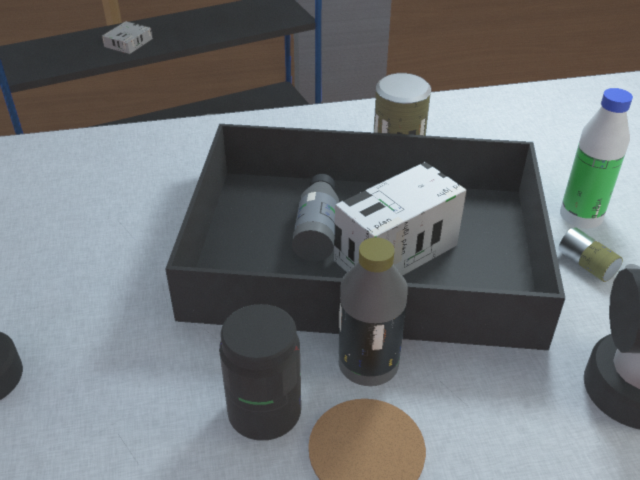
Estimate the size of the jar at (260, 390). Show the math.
Real size ≈ 12.3 cm
Endpoints: (257, 304), (263, 440)
Size in the image = √((263 - 257)² + (440 - 304)²) = 136 px
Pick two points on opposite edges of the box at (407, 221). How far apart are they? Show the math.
Real size ≈ 15.7 cm
Endpoints: (334, 256), (465, 194)
Size in the image = √((465 - 334)² + (256 - 194)²) = 145 px
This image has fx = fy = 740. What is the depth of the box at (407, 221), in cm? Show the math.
Depth = focal length × real size / size in the image = 740 × 15.7 / 145 = 80.1 cm
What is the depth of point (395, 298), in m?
0.640
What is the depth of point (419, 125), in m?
0.895
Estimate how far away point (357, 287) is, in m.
0.639
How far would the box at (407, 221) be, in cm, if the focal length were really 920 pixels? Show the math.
Depth = focal length × real size / size in the image = 920 × 15.7 / 145 = 99.6 cm
